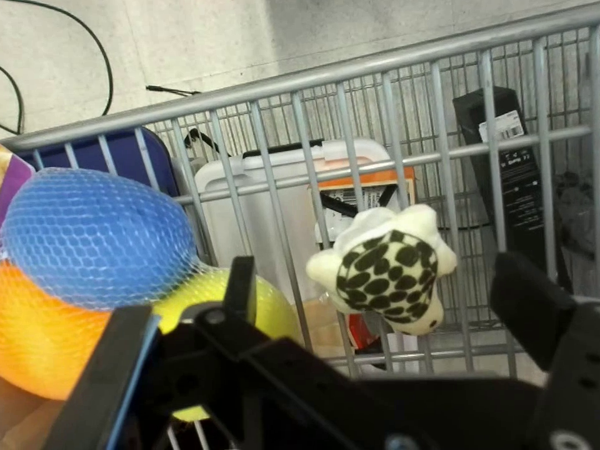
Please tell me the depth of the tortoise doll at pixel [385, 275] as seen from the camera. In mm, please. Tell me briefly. Estimated at 193mm.
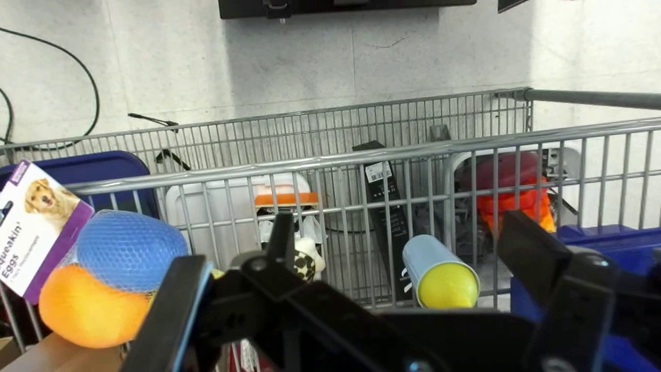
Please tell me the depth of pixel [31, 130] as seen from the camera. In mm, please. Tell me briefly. Estimated at 997mm.
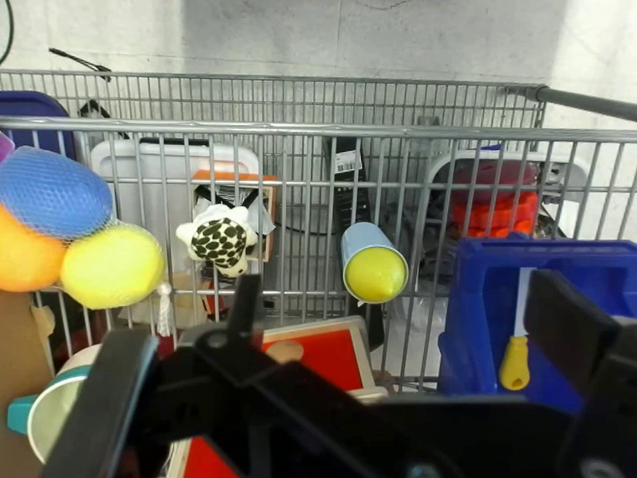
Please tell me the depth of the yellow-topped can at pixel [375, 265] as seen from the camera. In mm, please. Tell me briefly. Estimated at 359mm.
